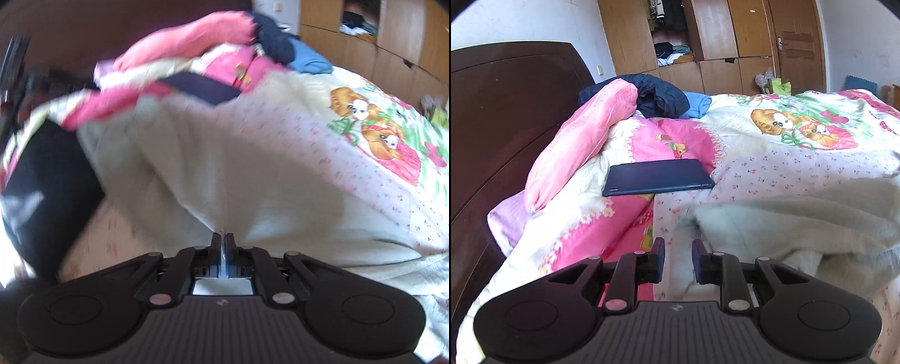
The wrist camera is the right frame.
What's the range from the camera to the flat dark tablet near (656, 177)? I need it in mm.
478
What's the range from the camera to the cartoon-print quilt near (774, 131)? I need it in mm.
606
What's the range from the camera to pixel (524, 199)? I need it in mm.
335
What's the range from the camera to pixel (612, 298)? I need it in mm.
62
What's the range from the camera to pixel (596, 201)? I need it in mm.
369
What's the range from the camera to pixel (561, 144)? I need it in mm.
368
